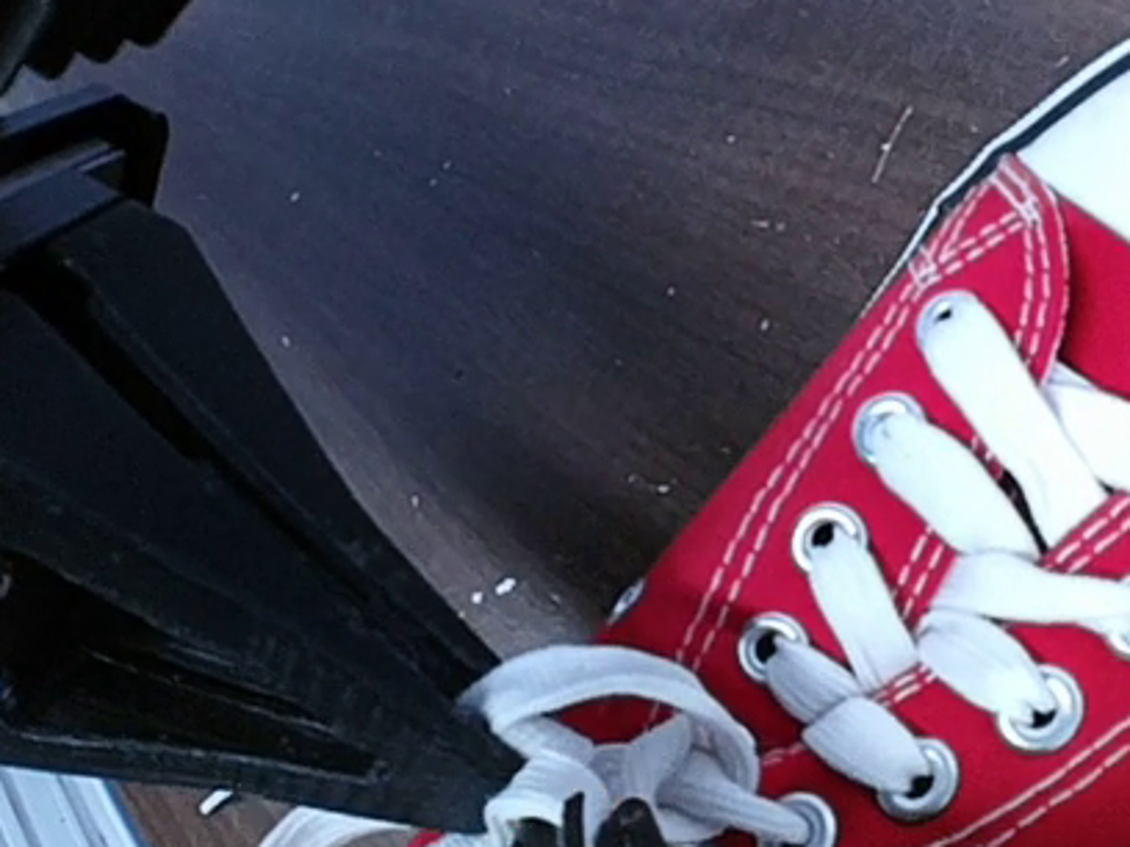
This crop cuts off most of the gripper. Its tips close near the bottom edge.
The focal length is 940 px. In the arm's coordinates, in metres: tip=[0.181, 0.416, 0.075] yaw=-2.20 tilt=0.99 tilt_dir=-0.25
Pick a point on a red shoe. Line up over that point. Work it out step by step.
Red shoe: at (1070, 541)
Spot straight below the gripper: (781, 810)
Error right in the image ≈ 0.052 m
Error up in the image ≈ 0.028 m
Image right, in the arm's axes = (cos(yaw), sin(yaw)) = (cos(-2.20), sin(-2.20)) = (-0.589, -0.808)
Image up, in the arm's axes = (-sin(yaw), cos(yaw)) = (0.808, -0.589)
Move = error right × image right + error up × image up = 0.052 × (-0.589, -0.808) + 0.028 × (0.808, -0.589) = (-0.008, -0.059) m
Target = tip + move = (0.181, 0.416) + (-0.008, -0.059) = (0.173, 0.357) m
Length of the move = √((-0.008)² + (-0.059)²) = 0.060 m
Lined up before the move (within 0.02 m)? 0.060 ≥ 0.02, so no
